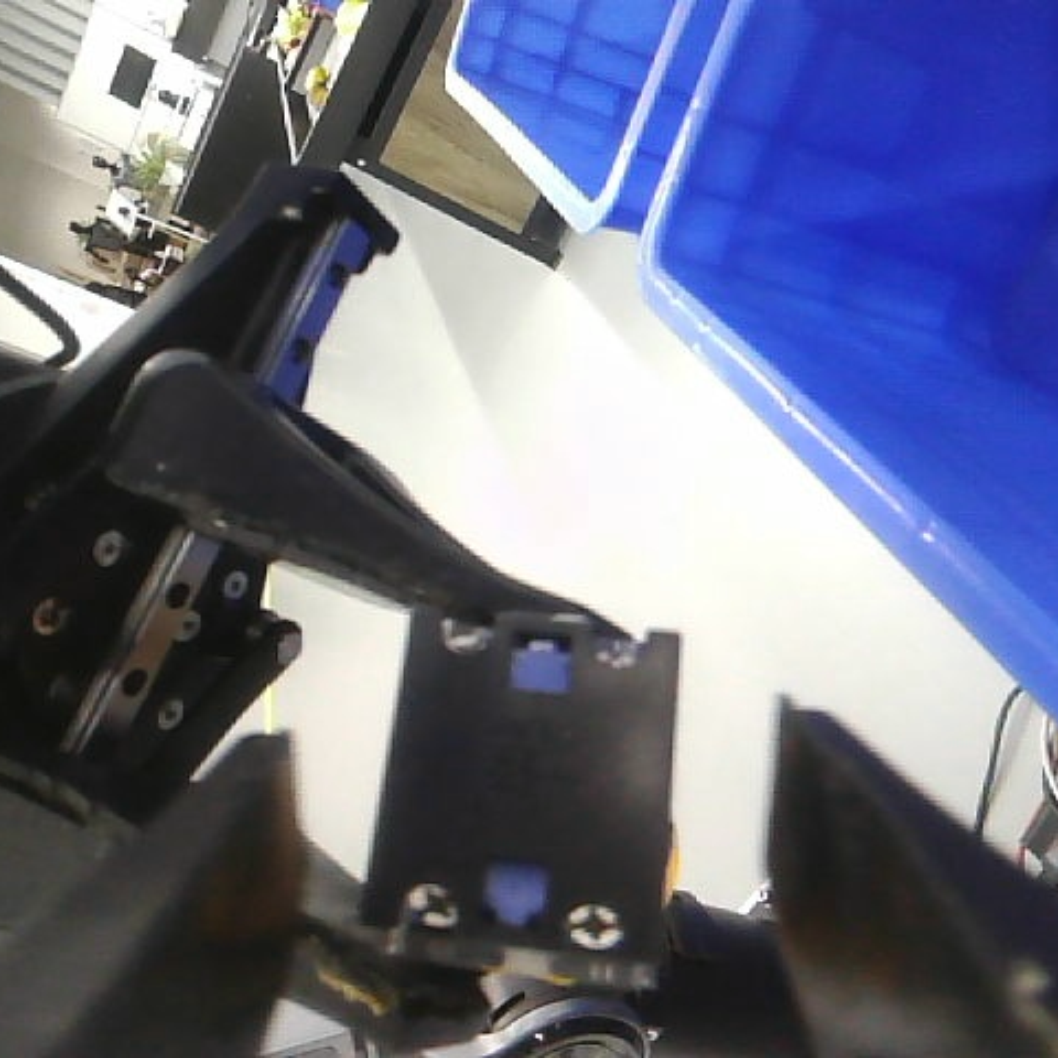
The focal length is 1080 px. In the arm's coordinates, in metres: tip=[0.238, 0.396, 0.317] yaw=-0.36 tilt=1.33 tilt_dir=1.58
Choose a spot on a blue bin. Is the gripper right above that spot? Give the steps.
Blue bin: pixel (937, 230)
Where the gripper would land: (539, 801)
Error right in the image ≈ -0.020 m (as if seen from straight overhead; perspective puts the point's pixel right of the landing spot)
Error up in the image ≈ 0.323 m
Image right, in the arm's axes = (cos(yaw), sin(yaw)) = (cos(-0.36), sin(-0.36)) = (0.936, -0.352)
Image up, in the arm's axes = (-sin(yaw), cos(yaw)) = (0.352, 0.936)
Move = error right · image right + error up · image up = -0.020 · (0.936, -0.352) + 0.323 · (0.352, 0.936) = (0.095, 0.309) m
New position = tip + move = (0.238, 0.396) + (0.095, 0.309) = (0.333, 0.705) m
Distance to move = √(0.095² + 0.309²) = 0.323 m
Lined up (within 0.02 m)? 0.323 ≥ 0.02, so no
